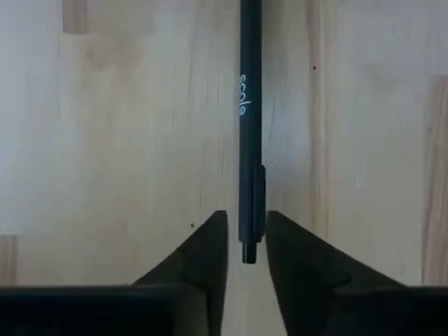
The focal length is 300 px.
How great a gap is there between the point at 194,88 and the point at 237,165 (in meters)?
0.042

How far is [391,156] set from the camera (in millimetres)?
148

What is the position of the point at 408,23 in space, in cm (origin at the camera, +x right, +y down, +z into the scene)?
(9.0, -7.0, 14.8)

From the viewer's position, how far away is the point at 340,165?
147mm

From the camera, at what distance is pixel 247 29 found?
0.135 m

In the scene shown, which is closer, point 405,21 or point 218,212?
point 218,212

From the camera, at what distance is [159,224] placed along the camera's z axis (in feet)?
0.470

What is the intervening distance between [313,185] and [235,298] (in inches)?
2.62

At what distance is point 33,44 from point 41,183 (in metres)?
0.065

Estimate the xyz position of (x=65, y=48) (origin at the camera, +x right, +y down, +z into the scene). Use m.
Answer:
(-0.074, -0.056, 0.141)

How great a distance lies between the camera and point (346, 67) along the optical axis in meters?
0.147

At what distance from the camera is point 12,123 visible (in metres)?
0.140

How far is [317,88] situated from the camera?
0.146 meters

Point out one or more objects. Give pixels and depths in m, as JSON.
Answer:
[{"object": "thin black pen", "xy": [250, 123], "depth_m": 0.126}]

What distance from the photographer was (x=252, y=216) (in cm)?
12.0

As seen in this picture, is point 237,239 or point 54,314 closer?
point 54,314

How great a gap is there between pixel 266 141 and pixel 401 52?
3.11 inches
